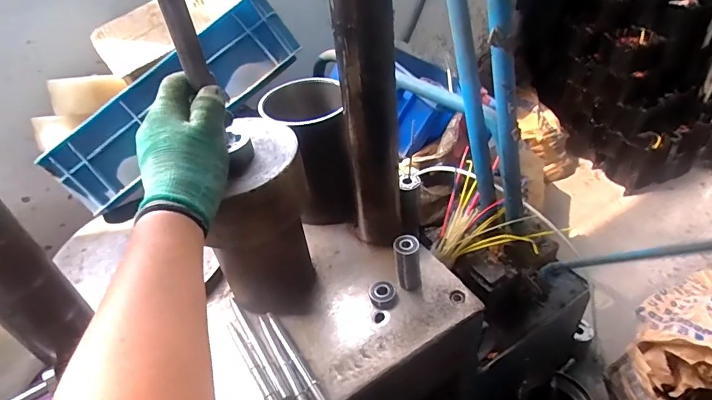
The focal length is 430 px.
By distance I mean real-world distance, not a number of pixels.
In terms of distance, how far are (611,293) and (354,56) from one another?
95.7 centimetres

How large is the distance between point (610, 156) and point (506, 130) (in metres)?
0.952

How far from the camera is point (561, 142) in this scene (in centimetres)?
134.3

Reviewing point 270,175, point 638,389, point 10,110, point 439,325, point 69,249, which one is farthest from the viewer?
point 10,110

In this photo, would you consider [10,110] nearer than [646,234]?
Yes

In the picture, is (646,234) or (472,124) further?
(646,234)

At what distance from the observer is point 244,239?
1.472ft

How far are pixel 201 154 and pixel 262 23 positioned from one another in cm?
41.3

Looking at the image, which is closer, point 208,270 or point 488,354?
point 208,270

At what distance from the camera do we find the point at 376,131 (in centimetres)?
52.7

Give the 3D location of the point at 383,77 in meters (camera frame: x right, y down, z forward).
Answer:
(0.030, -0.135, 0.479)

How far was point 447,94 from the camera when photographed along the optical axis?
720 mm

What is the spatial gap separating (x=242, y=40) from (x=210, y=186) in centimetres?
41.3

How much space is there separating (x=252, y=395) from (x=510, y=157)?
443 millimetres

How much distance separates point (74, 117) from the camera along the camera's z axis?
760 millimetres

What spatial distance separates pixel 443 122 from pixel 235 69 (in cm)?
39.2

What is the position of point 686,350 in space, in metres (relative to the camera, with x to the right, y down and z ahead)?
(0.550, 0.250, 0.724)

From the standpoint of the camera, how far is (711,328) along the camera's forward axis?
74.7 centimetres

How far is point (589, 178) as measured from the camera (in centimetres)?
137.4

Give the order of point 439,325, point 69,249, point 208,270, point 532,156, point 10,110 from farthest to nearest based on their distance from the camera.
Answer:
1. point 532,156
2. point 10,110
3. point 69,249
4. point 208,270
5. point 439,325

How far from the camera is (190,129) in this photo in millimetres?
356

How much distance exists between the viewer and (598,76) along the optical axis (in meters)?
1.257

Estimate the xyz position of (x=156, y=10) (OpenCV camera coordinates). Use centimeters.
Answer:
(-32.2, -30.6, 70.1)
